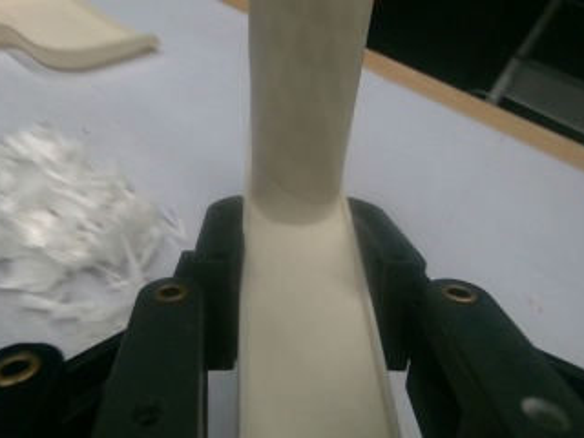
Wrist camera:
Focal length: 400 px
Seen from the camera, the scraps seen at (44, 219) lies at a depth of 20.5 centimeters.
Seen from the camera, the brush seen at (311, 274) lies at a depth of 8.8 centimeters.
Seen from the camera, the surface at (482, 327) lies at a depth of 6.6 centimeters.
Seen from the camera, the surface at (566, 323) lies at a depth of 23.7 centimeters.
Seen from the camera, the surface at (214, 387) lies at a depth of 16.9 centimeters.
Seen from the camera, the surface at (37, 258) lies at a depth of 18.7 centimeters.
